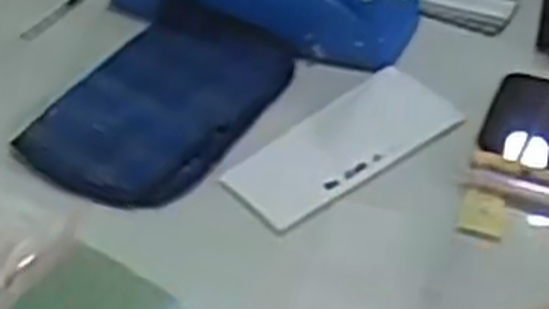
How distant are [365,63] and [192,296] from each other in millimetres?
216

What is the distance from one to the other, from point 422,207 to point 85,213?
0.634 feet

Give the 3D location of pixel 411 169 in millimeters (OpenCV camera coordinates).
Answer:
(81, 9, 621)

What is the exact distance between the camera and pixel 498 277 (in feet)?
1.885

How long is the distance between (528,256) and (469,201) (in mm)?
45

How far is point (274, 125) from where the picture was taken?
0.644m

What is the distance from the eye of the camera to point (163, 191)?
2.022 ft

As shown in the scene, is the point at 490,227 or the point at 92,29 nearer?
the point at 490,227

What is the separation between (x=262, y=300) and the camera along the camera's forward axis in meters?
0.577

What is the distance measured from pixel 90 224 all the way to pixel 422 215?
0.619ft

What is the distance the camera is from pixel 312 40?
694 millimetres

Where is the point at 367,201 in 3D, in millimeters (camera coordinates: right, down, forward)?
(54, 27, 608)

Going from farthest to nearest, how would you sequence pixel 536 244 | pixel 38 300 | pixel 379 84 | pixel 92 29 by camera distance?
pixel 92 29
pixel 379 84
pixel 536 244
pixel 38 300

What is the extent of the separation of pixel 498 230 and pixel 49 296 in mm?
246

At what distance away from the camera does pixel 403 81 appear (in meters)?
0.682

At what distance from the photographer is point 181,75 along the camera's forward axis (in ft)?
2.207

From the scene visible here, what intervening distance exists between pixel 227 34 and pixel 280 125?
0.083 m

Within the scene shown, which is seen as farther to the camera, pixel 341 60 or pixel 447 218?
pixel 341 60

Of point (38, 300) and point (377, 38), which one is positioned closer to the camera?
point (38, 300)

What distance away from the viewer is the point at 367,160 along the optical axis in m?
0.634

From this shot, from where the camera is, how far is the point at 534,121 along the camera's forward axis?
24.36 inches

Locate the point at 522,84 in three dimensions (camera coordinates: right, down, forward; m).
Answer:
(0.149, -0.042, 0.635)

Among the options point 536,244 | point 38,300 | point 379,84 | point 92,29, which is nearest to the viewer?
point 38,300
